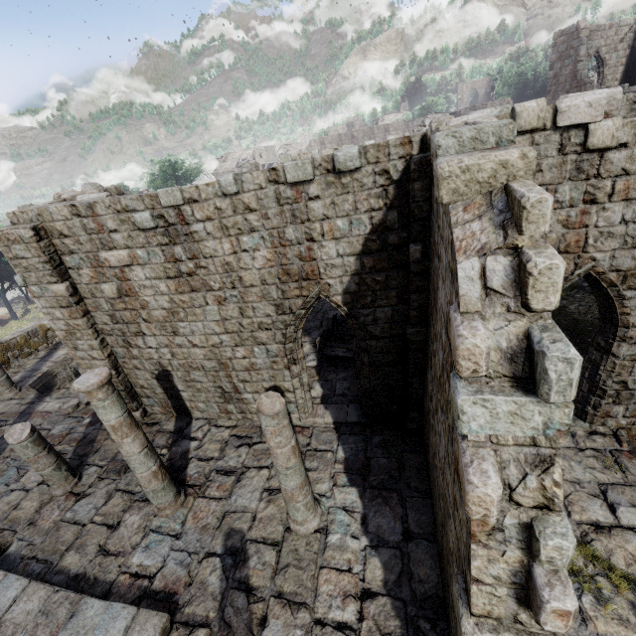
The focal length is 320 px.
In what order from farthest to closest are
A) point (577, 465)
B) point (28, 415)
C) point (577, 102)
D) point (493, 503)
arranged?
point (28, 415) > point (577, 465) > point (577, 102) > point (493, 503)

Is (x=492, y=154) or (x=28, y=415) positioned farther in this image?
(x=28, y=415)

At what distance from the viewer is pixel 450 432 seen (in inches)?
135

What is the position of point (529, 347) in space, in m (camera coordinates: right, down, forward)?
(1.54, 0.21, 2.32)

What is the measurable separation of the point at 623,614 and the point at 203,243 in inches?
394

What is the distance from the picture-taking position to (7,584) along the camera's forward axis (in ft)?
21.0

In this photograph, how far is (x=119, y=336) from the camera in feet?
30.5

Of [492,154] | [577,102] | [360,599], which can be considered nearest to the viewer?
[492,154]

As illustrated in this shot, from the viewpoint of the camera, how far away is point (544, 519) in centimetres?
231

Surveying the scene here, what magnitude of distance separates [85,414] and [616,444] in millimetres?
15701

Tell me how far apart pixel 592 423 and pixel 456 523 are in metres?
6.69

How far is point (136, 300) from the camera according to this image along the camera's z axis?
8.53 m

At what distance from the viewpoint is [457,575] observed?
3.11m

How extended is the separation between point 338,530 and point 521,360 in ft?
19.8

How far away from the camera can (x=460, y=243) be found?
263 centimetres

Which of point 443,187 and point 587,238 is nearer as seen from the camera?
point 443,187

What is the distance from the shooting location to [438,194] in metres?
2.95

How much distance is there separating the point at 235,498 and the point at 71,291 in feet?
22.4

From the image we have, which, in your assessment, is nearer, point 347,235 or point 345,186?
point 345,186

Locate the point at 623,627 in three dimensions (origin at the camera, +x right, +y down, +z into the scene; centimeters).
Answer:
(459, 465, 478)

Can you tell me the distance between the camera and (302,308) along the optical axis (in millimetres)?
7625

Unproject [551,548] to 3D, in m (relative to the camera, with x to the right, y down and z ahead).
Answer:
(1.64, 1.62, 2.24)

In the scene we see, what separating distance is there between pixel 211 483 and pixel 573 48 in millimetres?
29673
